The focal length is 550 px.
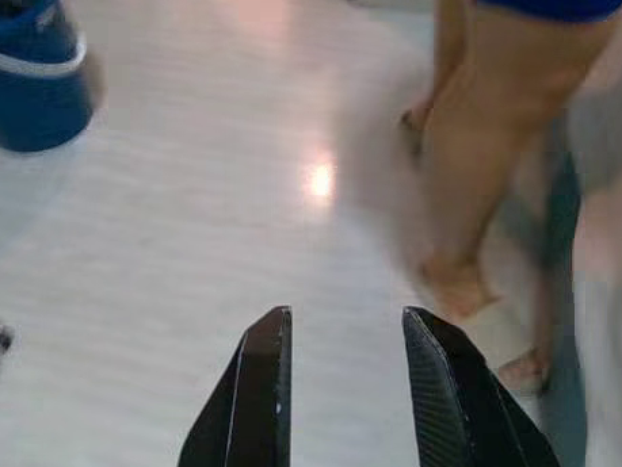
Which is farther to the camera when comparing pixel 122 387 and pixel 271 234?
pixel 271 234

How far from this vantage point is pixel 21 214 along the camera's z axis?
99.5cm

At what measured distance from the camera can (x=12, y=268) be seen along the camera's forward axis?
36.57 inches

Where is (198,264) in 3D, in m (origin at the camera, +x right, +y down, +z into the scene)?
(-0.188, 0.053, 0.936)

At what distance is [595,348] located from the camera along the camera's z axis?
1.971 feet

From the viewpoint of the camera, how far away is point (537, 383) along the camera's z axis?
2.657 feet

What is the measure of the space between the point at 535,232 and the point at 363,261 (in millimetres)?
307

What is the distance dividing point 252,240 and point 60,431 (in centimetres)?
41.6

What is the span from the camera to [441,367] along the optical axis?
3.40 inches

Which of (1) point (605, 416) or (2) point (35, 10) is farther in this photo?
(2) point (35, 10)

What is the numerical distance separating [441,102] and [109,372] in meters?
0.605

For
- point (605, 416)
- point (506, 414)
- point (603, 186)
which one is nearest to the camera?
point (506, 414)

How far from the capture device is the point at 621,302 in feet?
1.954

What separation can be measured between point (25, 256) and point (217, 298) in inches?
13.57

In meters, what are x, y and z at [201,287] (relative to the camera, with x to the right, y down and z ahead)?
(-0.179, 0.090, 0.910)

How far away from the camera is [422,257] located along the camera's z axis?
0.954 m

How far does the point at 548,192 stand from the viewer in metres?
1.029

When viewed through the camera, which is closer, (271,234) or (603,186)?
(603,186)

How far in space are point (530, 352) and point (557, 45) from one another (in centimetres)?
49.5

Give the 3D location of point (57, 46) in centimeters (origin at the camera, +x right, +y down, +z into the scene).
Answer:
(-44.1, -32.5, 98.2)

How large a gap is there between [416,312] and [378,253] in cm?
85.8

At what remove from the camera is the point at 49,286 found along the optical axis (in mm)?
910

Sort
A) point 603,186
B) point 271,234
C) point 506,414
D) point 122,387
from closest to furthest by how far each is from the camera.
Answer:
point 506,414
point 603,186
point 122,387
point 271,234
